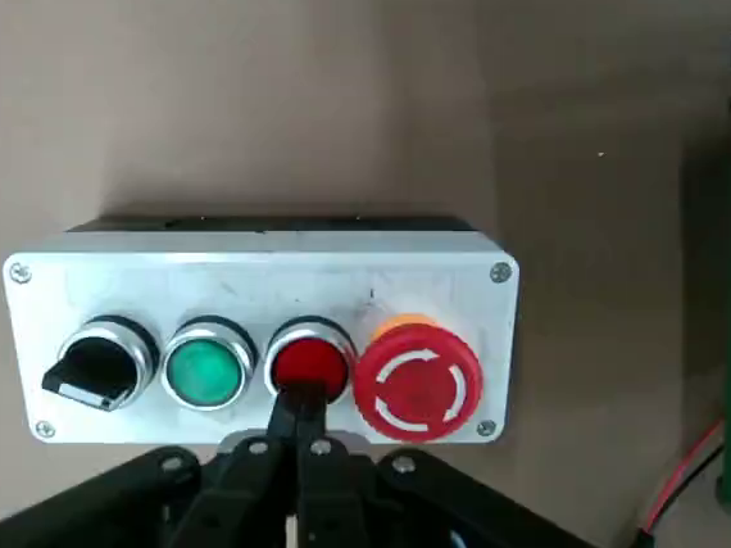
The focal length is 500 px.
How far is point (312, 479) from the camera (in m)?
0.096
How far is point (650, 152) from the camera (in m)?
0.215
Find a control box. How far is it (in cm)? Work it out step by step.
Location: (163, 330)
Opposite edges: (13, 330), (513, 330)
Span in the image = 513 - 13 = 500 px
Real span ~ 16.8 cm
Depth = focal length * real span / span in the image = 500 * 16.8 / 500 = 16.8 cm
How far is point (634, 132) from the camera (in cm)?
21.3
